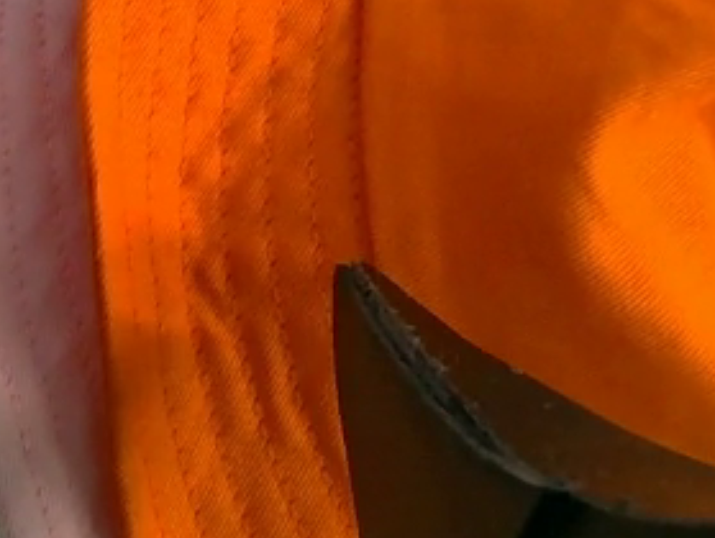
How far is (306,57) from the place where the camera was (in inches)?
6.75

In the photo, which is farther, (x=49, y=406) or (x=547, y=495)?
(x=49, y=406)

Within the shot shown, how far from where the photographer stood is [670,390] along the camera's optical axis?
16.7cm

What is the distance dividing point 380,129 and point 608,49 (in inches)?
1.54

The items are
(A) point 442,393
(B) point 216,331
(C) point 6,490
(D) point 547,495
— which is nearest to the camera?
(D) point 547,495

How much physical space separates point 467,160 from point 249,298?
0.141 feet

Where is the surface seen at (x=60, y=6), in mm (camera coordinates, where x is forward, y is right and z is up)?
(158, -49, 43)

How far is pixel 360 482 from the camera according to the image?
13.2cm

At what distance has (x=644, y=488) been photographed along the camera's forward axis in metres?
0.074

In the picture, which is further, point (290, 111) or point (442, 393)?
point (290, 111)

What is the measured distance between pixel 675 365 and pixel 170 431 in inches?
3.06

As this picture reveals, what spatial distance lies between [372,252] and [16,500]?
6.9 centimetres

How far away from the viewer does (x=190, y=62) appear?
0.163 meters

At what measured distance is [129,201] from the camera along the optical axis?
6.04 inches

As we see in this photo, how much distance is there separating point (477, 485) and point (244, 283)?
8.7cm

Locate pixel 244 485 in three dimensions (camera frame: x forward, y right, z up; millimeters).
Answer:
(156, -17, -32)

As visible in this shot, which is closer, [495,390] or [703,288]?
[495,390]

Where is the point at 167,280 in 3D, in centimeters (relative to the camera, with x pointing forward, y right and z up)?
(15.5, -3.0, -0.2)

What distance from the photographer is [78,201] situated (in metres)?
0.153

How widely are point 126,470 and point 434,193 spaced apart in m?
0.067

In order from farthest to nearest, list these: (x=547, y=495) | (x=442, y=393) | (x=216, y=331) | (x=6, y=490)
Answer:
(x=216, y=331) > (x=6, y=490) > (x=442, y=393) > (x=547, y=495)

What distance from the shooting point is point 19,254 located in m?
0.146

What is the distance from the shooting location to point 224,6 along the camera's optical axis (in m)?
0.167
